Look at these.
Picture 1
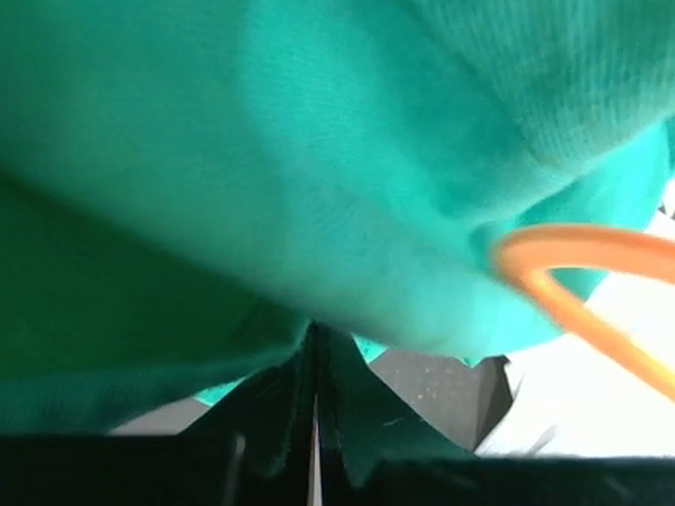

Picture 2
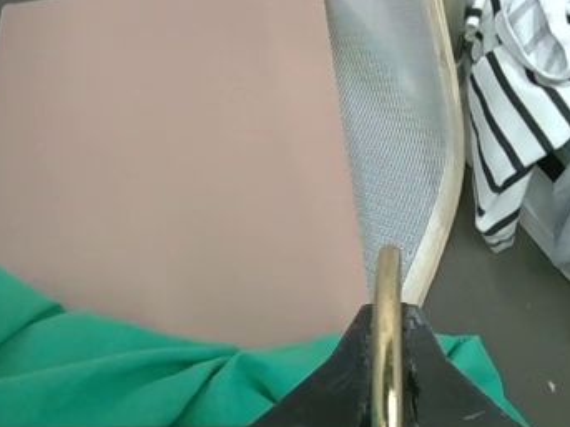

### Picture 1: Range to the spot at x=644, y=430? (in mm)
249 mm

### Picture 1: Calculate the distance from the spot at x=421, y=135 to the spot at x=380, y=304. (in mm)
31 mm

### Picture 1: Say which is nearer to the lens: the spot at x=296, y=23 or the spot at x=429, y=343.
The spot at x=296, y=23

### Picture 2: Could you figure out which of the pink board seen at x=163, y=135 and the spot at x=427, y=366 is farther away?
The pink board seen at x=163, y=135

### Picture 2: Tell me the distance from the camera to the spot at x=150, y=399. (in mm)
278 mm

